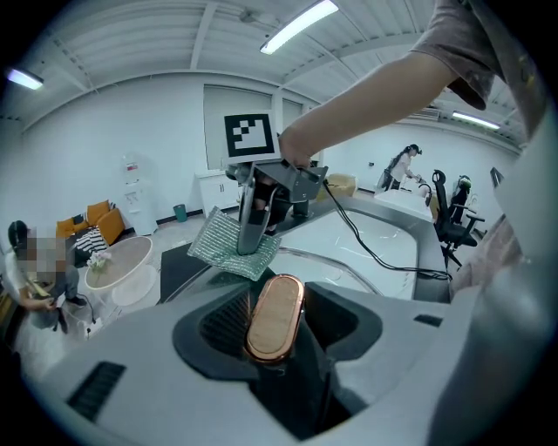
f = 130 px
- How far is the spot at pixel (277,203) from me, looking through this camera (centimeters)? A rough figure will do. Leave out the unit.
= 21
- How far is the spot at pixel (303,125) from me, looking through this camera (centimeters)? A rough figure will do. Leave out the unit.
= 15
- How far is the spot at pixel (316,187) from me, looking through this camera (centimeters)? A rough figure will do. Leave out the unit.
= 20
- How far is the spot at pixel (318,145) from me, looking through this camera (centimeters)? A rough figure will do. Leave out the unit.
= 17
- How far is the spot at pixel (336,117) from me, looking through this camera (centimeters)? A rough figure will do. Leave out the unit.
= 14
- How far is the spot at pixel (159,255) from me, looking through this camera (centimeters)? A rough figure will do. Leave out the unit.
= 126
